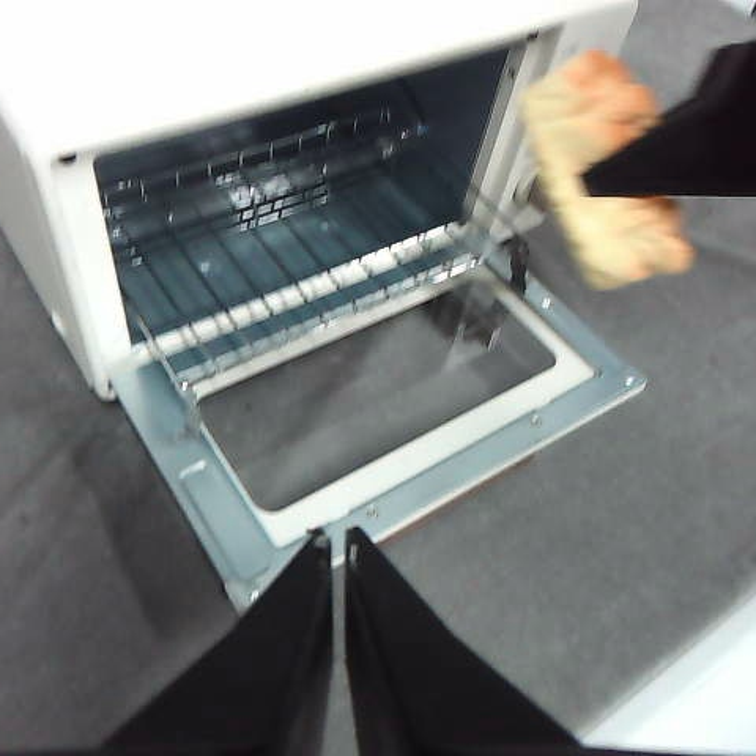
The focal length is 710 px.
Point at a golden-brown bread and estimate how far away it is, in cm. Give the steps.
Pixel: (588, 109)
Edge pixels: (577, 57), (631, 281)
Apparent span = √((631 − 577)² + (281 − 57)²) = 230 px
Physical span ≈ 10.5 cm
Depth = focal length × physical span ÷ apparent span = 710 × 10.5 ÷ 230 = 32.4 cm
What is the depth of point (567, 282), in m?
0.558
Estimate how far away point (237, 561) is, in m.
0.353
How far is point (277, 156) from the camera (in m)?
0.586
